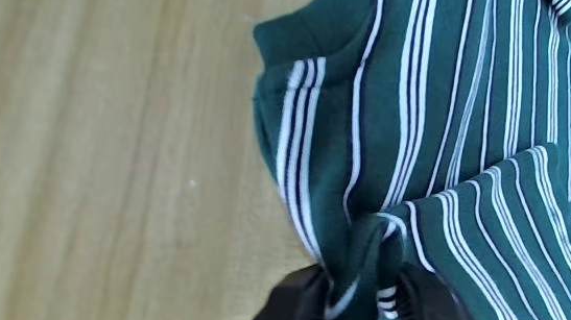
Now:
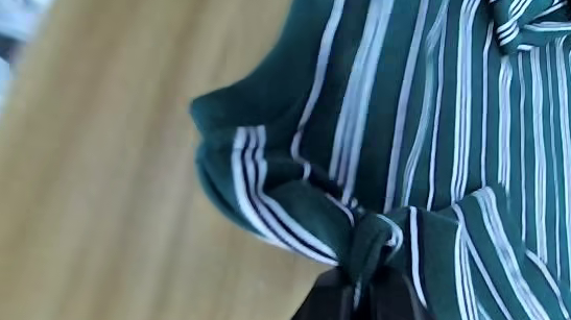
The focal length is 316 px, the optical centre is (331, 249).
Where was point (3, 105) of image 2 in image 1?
out of view
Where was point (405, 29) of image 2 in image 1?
out of view
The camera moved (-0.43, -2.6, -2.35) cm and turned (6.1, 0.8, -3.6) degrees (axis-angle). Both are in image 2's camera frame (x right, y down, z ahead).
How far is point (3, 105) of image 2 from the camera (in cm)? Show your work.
Same point in image 1: out of view, so can't triangulate
Depth by eye ≈ 10.8 cm
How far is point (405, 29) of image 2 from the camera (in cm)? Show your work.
Same point in image 1: out of view, so can't triangulate
Depth by eye ≈ 17.3 cm
